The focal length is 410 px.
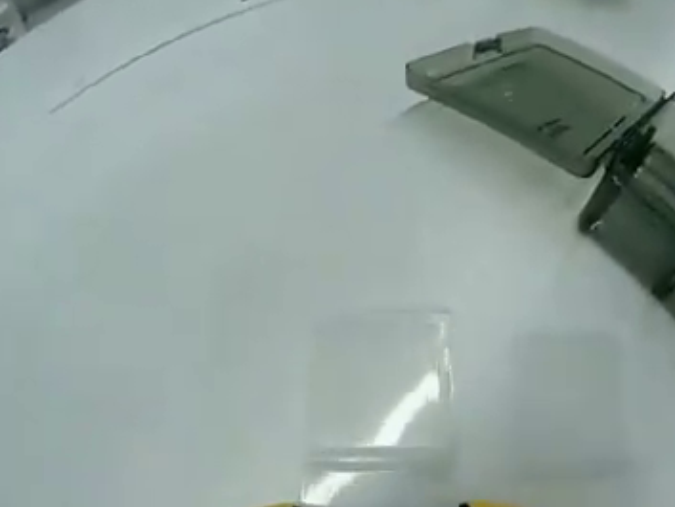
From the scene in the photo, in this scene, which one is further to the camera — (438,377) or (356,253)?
(356,253)

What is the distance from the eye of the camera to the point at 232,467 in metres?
0.122

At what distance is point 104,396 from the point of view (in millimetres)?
138

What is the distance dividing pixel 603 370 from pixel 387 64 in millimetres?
243

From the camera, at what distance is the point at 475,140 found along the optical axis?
0.217 m

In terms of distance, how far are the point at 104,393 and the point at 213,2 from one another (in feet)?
1.475

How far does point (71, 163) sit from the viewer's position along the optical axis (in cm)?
23.3

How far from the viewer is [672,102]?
199 millimetres

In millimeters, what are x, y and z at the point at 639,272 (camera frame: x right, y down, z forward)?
(145, 2, 156)

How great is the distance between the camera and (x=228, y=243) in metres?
0.179

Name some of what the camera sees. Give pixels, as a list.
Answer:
- flat clear plastic divider (377, 389)

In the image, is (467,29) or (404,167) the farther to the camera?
(467,29)

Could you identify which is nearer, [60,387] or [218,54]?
[60,387]

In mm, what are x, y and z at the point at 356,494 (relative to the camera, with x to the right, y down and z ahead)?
(5, 78, 115)

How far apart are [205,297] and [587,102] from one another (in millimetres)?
246

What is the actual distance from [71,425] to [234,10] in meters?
0.410

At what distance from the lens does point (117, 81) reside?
0.299 meters

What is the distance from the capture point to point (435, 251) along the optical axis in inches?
6.76
